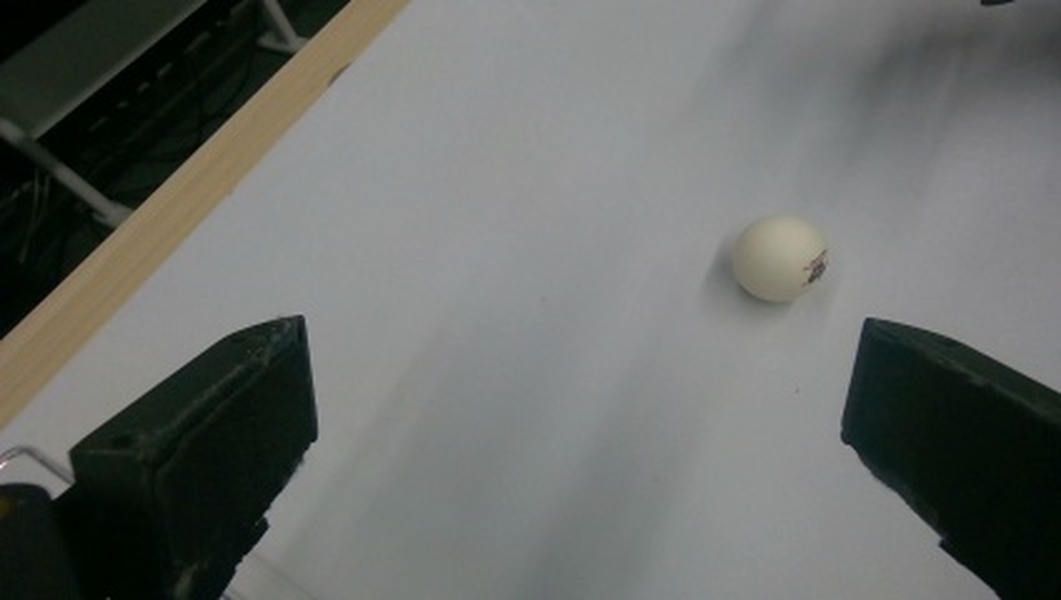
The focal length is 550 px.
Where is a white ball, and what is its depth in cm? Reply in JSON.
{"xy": [781, 248], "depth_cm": 23.6}
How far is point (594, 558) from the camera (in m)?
0.222
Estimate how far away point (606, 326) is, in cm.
27.6
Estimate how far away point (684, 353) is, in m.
0.262
